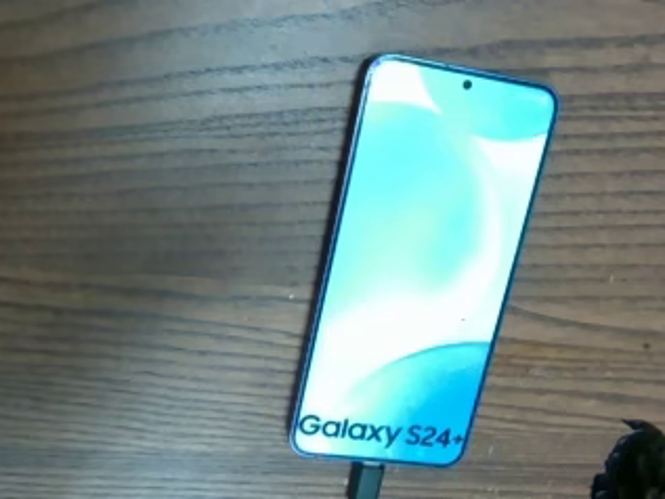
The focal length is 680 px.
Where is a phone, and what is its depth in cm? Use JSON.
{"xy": [452, 124], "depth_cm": 24.7}
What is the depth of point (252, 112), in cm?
24.5
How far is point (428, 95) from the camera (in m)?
0.24
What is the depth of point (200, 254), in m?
0.26
